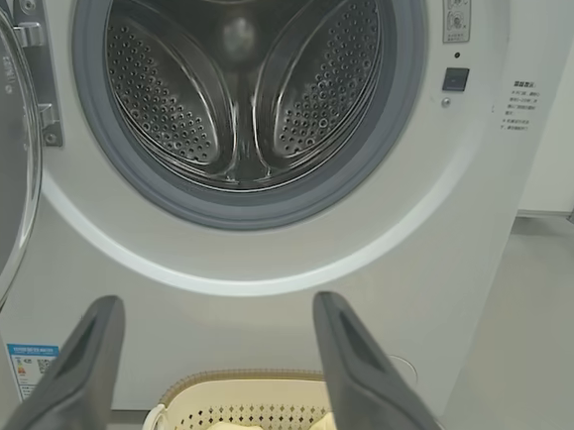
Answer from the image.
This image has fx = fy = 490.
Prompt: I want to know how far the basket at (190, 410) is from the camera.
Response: 52.8 cm

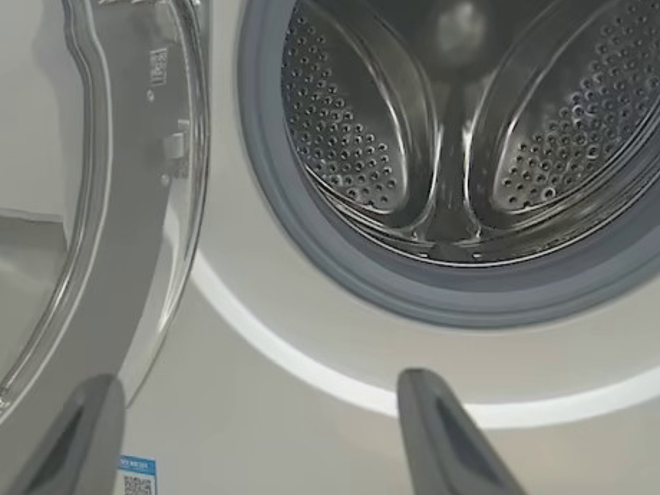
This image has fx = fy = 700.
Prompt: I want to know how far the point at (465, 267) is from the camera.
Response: 52.8 cm

